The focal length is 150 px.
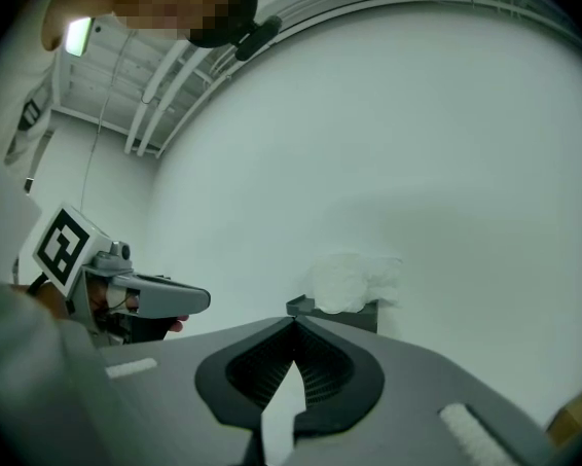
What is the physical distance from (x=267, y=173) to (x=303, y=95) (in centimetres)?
33.4

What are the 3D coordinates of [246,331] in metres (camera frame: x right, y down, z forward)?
(-0.027, 0.059, 0.081)

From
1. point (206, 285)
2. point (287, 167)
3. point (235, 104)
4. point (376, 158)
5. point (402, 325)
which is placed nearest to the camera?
point (402, 325)

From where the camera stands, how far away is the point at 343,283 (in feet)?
0.768

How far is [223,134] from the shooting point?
2.314 feet

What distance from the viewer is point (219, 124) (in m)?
0.766

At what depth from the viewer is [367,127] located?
1.063ft

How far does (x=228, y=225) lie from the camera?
0.538m

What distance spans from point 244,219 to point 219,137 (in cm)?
56.8

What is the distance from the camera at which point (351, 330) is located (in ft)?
0.267

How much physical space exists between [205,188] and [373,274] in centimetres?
77.0

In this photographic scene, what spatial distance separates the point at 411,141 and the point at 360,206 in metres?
0.197

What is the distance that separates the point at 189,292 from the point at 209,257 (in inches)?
19.78

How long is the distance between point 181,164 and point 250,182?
93.5 centimetres

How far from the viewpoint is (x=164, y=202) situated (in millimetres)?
1109

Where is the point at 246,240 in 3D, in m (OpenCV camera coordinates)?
(-0.141, 0.022, 0.478)

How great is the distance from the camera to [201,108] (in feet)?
3.621

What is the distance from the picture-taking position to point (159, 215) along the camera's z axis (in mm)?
1129

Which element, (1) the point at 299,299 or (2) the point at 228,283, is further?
(2) the point at 228,283

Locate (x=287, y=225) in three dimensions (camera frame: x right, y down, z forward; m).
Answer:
(-0.009, -0.019, 0.404)

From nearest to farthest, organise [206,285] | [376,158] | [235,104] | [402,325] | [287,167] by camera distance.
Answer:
[402,325] < [376,158] < [287,167] < [206,285] < [235,104]

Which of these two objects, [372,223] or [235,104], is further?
[235,104]

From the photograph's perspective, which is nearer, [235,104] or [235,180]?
[235,180]
